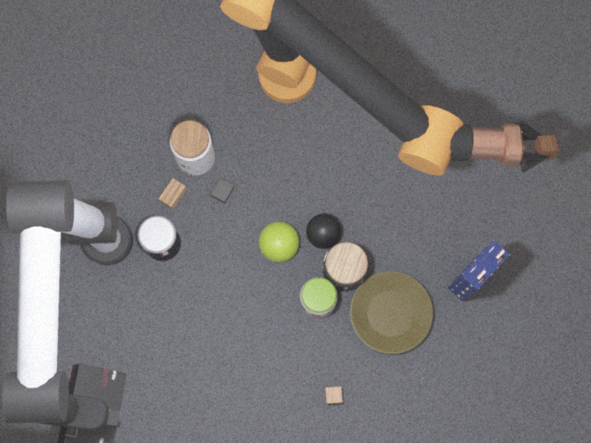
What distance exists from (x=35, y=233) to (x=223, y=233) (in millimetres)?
685

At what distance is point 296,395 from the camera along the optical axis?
2.188 meters

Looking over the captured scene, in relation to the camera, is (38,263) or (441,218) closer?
(38,263)

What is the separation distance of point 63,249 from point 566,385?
1050mm

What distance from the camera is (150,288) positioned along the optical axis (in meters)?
2.228

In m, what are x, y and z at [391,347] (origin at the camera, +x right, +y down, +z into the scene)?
(0.190, 0.250, 2.190)

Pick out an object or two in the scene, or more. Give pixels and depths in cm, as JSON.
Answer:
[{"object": "plate", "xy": [391, 312], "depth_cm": 221.6}, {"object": "cube", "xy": [333, 395], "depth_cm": 215.8}]

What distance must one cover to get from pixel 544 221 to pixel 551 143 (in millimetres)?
254

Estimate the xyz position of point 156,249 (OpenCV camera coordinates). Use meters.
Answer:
(-0.269, 0.054, 2.131)

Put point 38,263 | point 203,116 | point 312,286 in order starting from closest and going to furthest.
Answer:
point 38,263, point 312,286, point 203,116

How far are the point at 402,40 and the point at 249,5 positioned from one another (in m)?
0.541

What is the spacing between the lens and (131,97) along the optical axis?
230.4cm

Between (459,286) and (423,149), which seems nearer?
(423,149)

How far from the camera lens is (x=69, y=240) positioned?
203.0 cm

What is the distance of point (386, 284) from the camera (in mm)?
2221

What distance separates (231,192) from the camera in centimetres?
226.3

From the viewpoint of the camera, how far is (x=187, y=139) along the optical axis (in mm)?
2135

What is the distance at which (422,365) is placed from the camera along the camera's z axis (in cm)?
220.1
